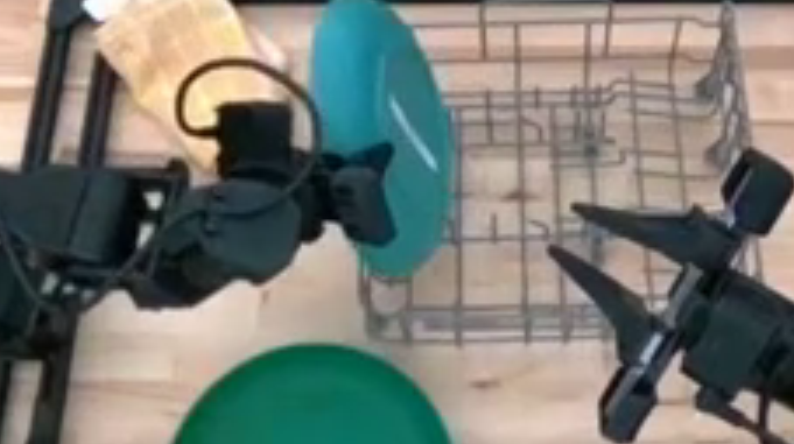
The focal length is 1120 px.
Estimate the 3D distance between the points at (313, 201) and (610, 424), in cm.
29.2
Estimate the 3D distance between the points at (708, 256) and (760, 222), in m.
0.036
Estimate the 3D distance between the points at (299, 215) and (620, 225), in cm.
27.0
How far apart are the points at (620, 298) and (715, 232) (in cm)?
6.6
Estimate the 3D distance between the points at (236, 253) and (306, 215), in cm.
12.3
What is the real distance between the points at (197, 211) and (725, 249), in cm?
31.7
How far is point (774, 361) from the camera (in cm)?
62.3
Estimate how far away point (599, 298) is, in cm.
64.0
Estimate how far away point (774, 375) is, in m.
0.624
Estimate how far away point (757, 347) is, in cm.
56.5
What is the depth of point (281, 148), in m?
0.787
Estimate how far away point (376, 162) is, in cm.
85.4
